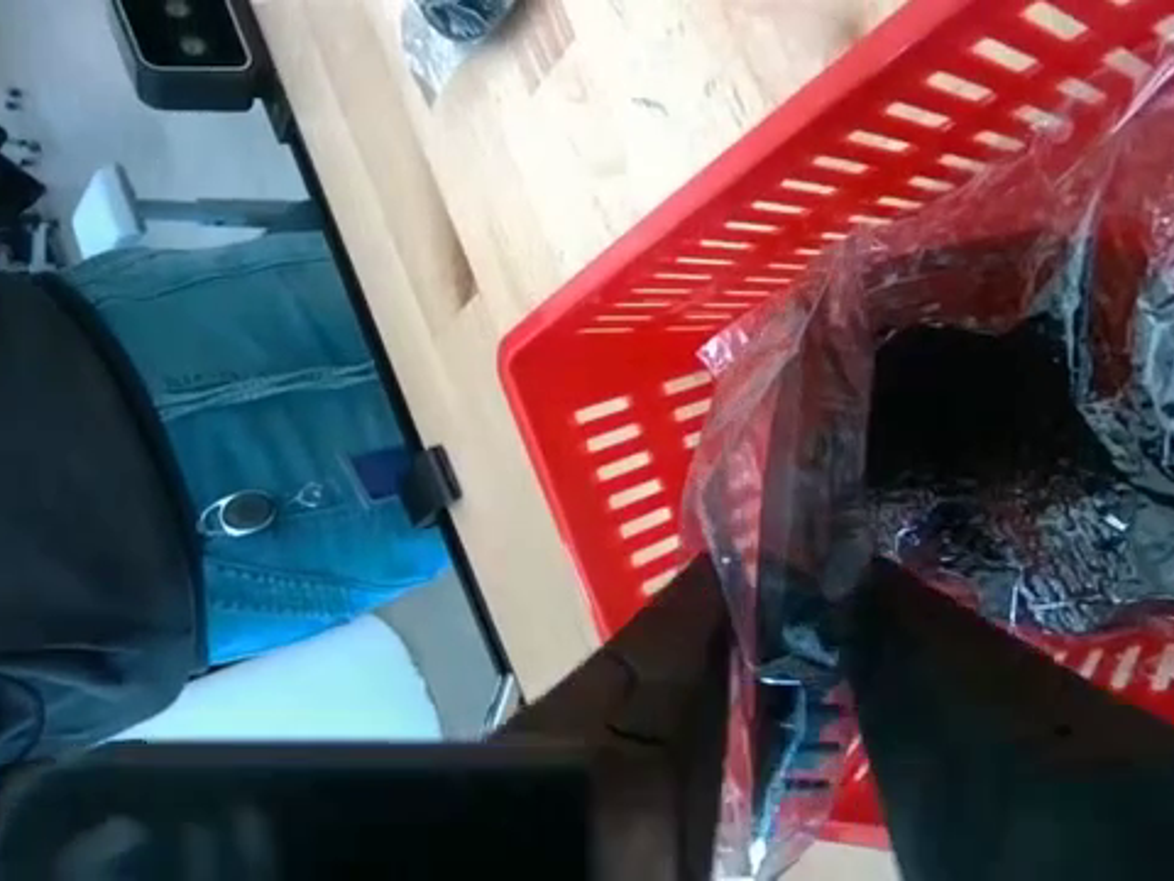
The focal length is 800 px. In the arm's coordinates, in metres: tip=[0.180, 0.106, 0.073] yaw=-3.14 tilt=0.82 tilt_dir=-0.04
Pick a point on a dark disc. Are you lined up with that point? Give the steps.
Dark disc: at (1021, 453)
Spot straight below the gripper: (958, 500)
Error right in the picture ≈ 0.009 m
Error up in the picture ≈ 0.010 m
Picture right, in the arm's axes = (cos(yaw), sin(yaw)) = (cos(-3.14), sin(-3.14)) = (-1.000, -0.002)
Picture up, in the arm's axes = (-sin(yaw), cos(yaw)) = (0.002, -1.000)
Move = error right × picture right + error up × picture up = 0.009 × (-1.000, -0.002) + 0.010 × (0.002, -1.000) = (-0.009, -0.010) m
Target = tip + move = (0.180, 0.106) + (-0.009, -0.010) = (0.171, 0.096) m
Distance to move = √((-0.009)² + (-0.010)²) = 0.013 m
Lined up (within 0.02 m)? 0.013 < 0.02, so yes
